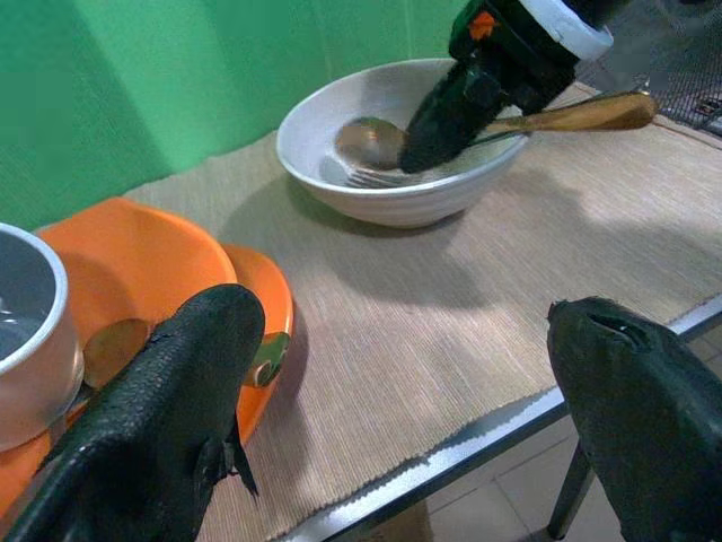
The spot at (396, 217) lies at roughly 0.25 m from the camera.
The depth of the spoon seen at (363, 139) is 0.32 m.
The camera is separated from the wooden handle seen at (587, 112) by 0.20 m.
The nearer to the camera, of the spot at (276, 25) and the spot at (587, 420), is the spot at (587, 420).
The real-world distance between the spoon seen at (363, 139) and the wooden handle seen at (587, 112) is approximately 0.16 m.
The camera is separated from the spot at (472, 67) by 0.20 m.
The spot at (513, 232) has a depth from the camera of 0.27 m.
